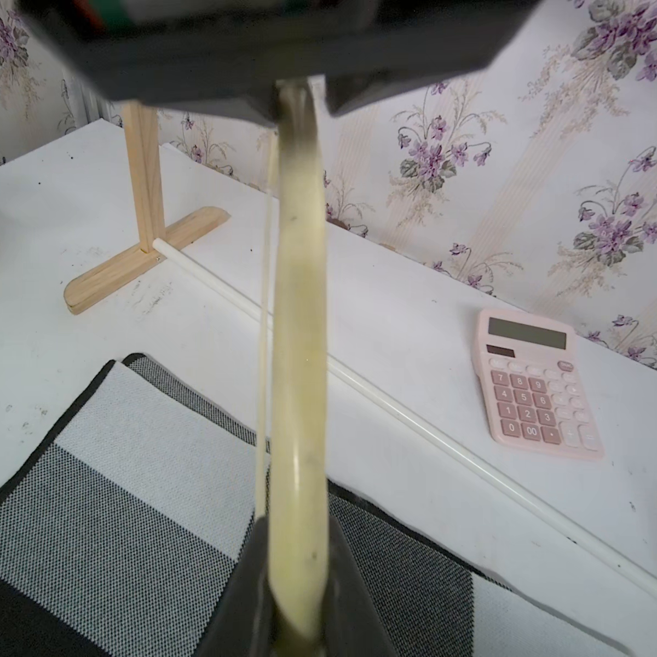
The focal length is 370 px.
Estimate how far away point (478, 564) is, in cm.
29.5
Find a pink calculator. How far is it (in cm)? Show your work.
Pixel: (539, 414)
Endpoints: (515, 310), (549, 452)
Size in pixels = √((549 - 515)² + (452 - 310)²) = 146 px
Real size ≈ 14.8 cm
Distance from the camera = focal length · real size / size in pixels = 370 · 14.8 / 146 = 37.5 cm
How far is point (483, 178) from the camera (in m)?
0.470
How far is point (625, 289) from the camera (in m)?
0.476
